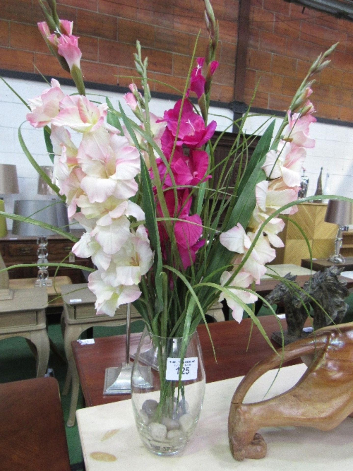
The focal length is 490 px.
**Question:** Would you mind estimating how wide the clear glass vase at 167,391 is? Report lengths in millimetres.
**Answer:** 172 mm

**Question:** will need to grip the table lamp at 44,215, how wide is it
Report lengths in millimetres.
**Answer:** 359 mm

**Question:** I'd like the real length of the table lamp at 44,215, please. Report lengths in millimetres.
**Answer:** 545 mm

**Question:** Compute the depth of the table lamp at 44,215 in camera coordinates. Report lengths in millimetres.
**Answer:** 3115 mm

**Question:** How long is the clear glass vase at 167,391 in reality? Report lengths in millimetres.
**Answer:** 277 mm

